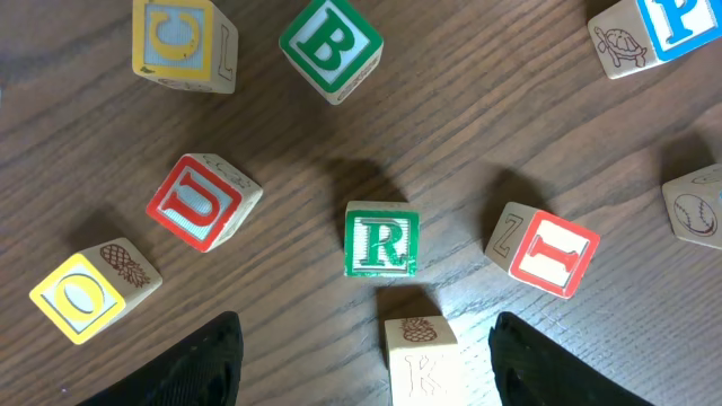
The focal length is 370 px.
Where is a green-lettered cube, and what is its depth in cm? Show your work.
Pixel: (381, 223)
Endpoints: (345, 239), (419, 239)
Span in the image = 419 - 345 = 74 px
Physical span: about 2.9 cm
Distance from the camera = focal length * physical span / span in the image = 370 * 2.9 / 74 = 14.5 cm
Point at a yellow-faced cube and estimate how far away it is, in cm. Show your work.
Pixel: (184, 32)
Endpoints: (132, 44), (237, 47)
Span in the image = sqrt((237 - 132)^2 + (47 - 44)^2) = 105 px
Physical span: about 4.1 cm
Distance from the camera = focal length * physical span / span in the image = 370 * 4.1 / 105 = 14.4 cm
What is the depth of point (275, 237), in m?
0.177
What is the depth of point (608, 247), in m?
0.180
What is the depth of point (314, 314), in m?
0.182
